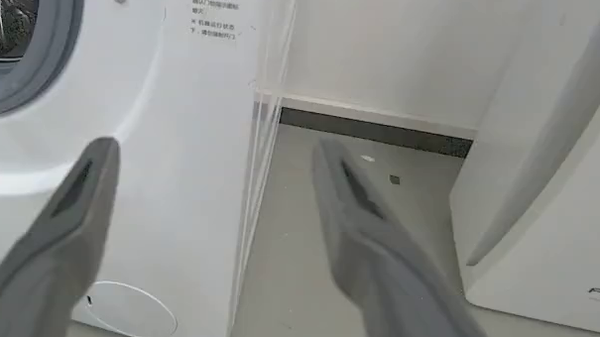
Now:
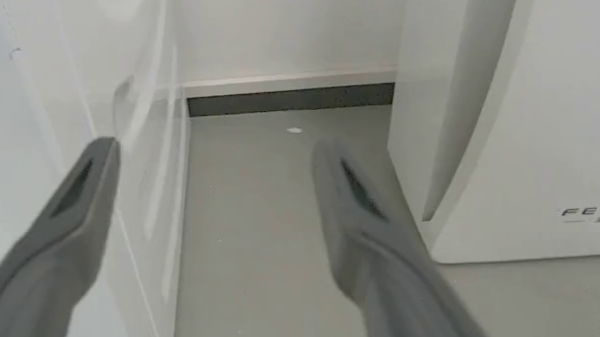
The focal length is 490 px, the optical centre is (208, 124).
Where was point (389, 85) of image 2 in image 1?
[467, 142]
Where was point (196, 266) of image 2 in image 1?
[264, 250]
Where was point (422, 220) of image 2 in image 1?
[467, 264]
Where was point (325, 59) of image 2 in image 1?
[413, 104]
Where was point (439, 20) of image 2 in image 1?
[529, 106]
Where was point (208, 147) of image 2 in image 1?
[290, 153]
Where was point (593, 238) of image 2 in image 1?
out of view
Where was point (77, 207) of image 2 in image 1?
on the gripper
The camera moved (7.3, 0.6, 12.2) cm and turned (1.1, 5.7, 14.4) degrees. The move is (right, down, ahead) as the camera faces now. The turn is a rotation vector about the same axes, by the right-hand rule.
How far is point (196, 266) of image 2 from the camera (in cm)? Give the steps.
Same point in image 1: (264, 250)
Lens distortion: small
Without the rotation = (264, 250) rotated by (-1.1, -5.7, -14.4) degrees = (246, 247)
Parallax in x = 246 - 196 = 50 px
Pixels from centre = 246 - 208 = 38 px
Depth = (focal length * move right - pixels from centre * move ahead) / parallax = (490 * 7.3 - 38 * 12.2) / 50 = (3577 - 463.6) / 50 = 3113.4 / 50 = 62.3 cm
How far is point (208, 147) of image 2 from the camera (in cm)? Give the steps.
Same point in image 1: (290, 153)
Lens distortion: small
Without the rotation = (290, 153) rotated by (-1.1, -5.7, -14.4) degrees = (247, 147)
Parallax in x = 247 - 208 = 39 px
Pixels from centre = 247 - 208 = 39 px
Depth = (focal length * move right - pixels from centre * move ahead) / parallax = (490 * 7.3 - 39 * 12.2) / 39 = (3577 - 475.8) / 39 = 3101.2 / 39 = 79.5 cm
